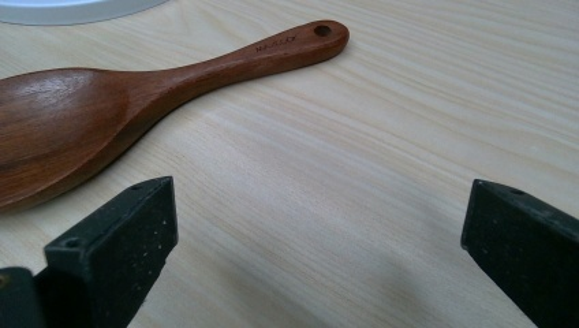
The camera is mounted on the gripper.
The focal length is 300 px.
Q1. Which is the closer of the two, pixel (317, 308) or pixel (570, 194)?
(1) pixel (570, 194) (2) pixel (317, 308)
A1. 2

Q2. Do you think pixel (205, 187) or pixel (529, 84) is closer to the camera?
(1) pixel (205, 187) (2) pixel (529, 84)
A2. 1

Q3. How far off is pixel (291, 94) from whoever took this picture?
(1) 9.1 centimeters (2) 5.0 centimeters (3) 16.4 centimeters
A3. 3

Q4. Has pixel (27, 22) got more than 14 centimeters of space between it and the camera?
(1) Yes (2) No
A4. 1

